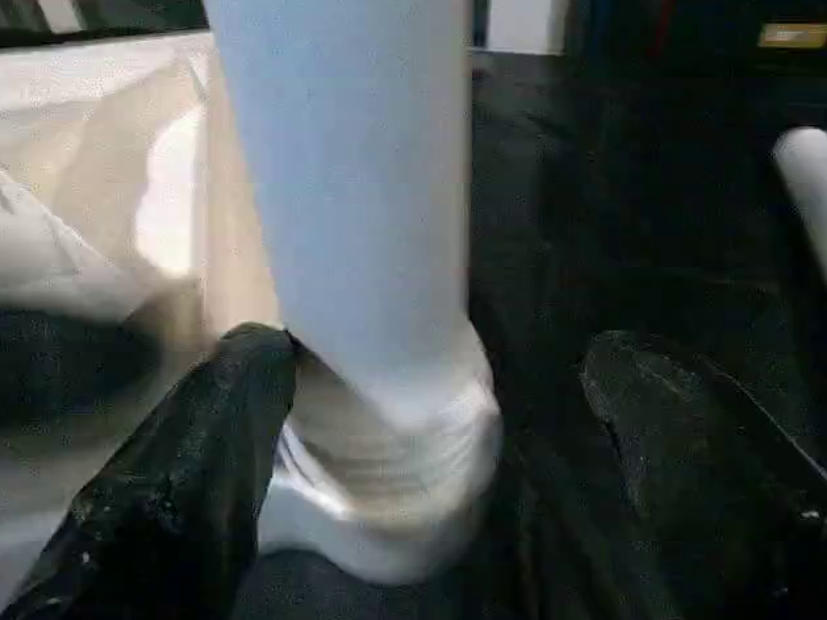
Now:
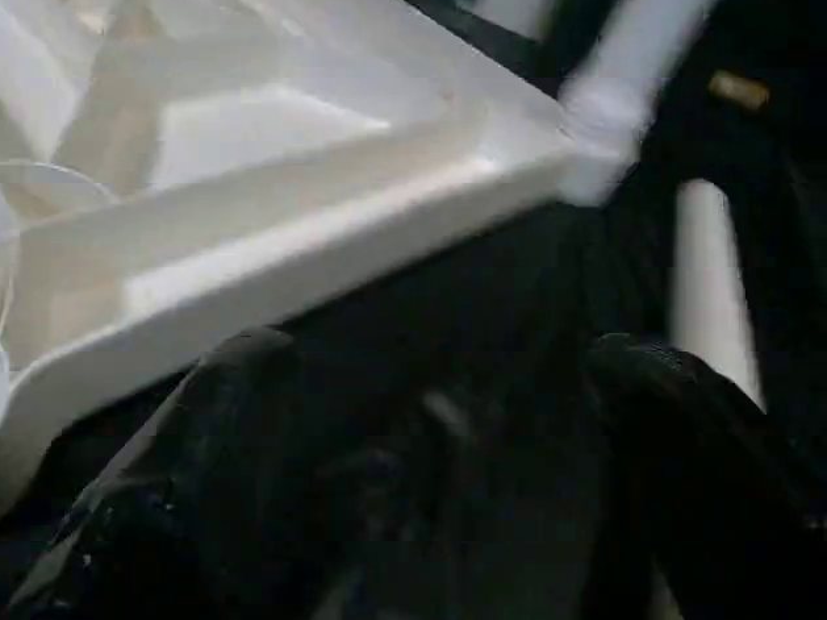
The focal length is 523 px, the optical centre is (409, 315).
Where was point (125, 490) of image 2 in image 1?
on the gripper
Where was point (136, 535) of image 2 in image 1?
on the gripper
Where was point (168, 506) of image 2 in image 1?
on the gripper
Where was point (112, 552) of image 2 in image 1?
on the gripper
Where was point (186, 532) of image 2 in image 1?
on the gripper
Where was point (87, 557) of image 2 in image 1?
on the gripper
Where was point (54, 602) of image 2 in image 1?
on the gripper
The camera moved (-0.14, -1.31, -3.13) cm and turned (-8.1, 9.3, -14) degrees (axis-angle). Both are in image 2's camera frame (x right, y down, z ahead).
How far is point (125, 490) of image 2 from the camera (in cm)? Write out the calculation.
Match in image 1: it moves with the camera, so can't triangulate
Estimated depth ≈ 5.8 cm
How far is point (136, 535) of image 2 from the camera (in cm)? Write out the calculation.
Match in image 1: it moves with the camera, so can't triangulate
Estimated depth ≈ 5.6 cm
